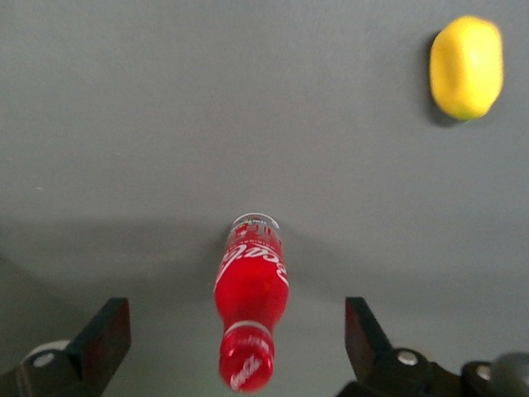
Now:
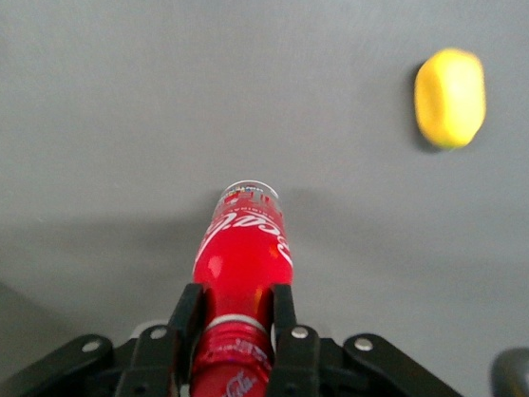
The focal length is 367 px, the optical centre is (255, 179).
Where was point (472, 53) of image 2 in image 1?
[491, 21]
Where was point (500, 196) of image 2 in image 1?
[515, 173]
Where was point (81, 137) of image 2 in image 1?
[84, 102]
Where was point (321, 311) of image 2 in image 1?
[328, 290]
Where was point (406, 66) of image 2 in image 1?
[421, 34]
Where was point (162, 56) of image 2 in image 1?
[170, 18]
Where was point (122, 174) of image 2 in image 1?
[125, 141]
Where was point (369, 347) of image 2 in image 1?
on the gripper
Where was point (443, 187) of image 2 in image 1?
[456, 162]
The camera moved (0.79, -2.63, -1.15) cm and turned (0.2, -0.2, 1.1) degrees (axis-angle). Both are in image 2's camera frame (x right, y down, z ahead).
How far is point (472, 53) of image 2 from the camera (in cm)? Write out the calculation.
Match in image 1: (491, 21)
Lens distortion: small
Corrected for the turn = (491, 21) rotated by (-0.2, 0.2, -1.1) degrees = (489, 18)
Shift in y = 18 - 53 = -35 px
Pixels from centre = 18 - 179 = -161 px
Depth = (focal length * move down - pixels from centre * move ahead) / shift = (367 * (-2.63) - (-161) * (-1.15)) / (-35) = (-965.21 - 185.15) / (-35) = -1150.36 / (-35) = 32.9 cm
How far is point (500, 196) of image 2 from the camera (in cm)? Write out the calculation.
Match in image 1: (515, 173)
Lens distortion: small
Corrected for the turn = (515, 173) rotated by (-0.2, 0.2, -1.1) degrees = (517, 169)
Shift in y = 169 - 196 = -27 px
Pixels from centre = 169 - 179 = -10 px
Depth = (focal length * move down - pixels from centre * move ahead) / shift = (367 * (-2.63) - (-10) * (-1.15)) / (-27) = (-965.21 - 11.5) / (-27) = -976.71 / (-27) = 36.2 cm
